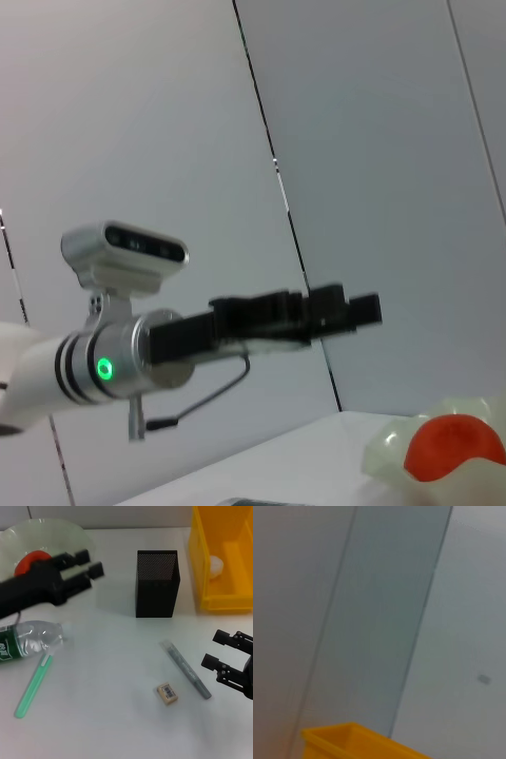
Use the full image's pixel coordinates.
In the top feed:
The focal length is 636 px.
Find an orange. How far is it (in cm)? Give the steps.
Pixel: (456, 448)
Opposite edges: (406, 455), (498, 435)
Apparent size = √((498 - 406)² + (455 - 435)²) = 94 px
Real size ≈ 7.8 cm
Distance from the camera = focal length · real size / apparent size = 636 · 7.8 / 94 = 52.8 cm
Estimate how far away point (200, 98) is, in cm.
97.0
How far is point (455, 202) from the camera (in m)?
0.722
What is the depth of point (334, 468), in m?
0.731
